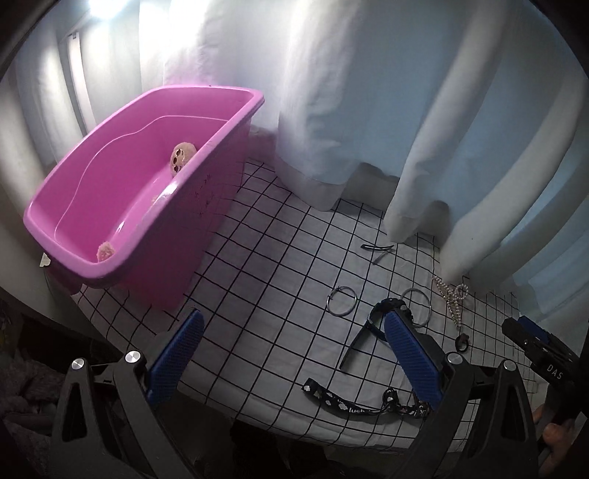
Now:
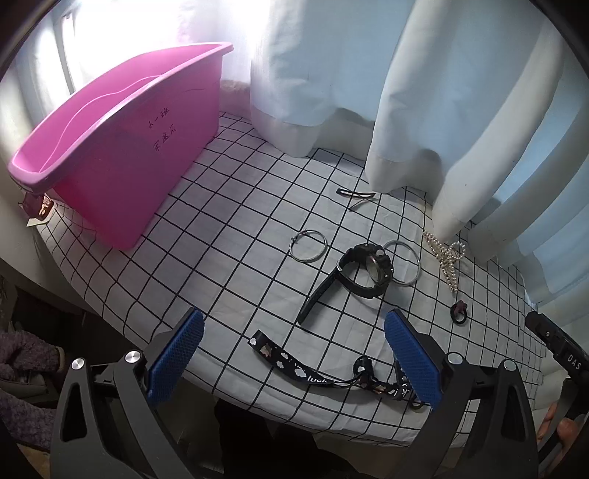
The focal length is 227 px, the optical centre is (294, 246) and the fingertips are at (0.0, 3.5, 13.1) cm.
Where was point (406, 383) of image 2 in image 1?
[422, 404]
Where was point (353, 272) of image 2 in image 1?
[378, 320]
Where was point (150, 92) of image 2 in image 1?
[200, 166]
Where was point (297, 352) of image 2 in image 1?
[339, 390]
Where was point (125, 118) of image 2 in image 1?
[179, 196]
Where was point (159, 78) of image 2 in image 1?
[208, 150]
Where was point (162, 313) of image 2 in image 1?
[218, 370]
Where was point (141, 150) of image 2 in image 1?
[187, 221]
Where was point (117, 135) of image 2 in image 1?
[169, 214]
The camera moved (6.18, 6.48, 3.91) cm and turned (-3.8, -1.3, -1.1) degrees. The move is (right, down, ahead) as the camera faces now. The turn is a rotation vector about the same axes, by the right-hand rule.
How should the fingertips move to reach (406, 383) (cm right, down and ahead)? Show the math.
Same point in image 1: (422, 404)
Lens distortion: too large to triangulate
Depth by eye ≈ 21.8 cm
Right of the camera ≈ 13.9 cm
Down from the camera ≈ 16.9 cm
From the fingertips = (right, down, depth) - fingertips = (13.9, 16.9, 21.8) - (0.0, 3.5, 13.1) = (13.9, 13.4, 8.7) cm
Between the fingers? no
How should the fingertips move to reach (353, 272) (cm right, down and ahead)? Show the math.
Same point in image 1: (378, 320)
Lens distortion: too large to triangulate
Depth by eye ≈ 29.8 cm
Right of the camera ≈ 7.9 cm
Down from the camera ≈ 3.5 cm
From the fingertips = (right, down, depth) - fingertips = (7.9, 3.5, 29.8) - (0.0, 3.5, 13.1) = (7.9, 0.0, 16.7) cm
Between the fingers? no
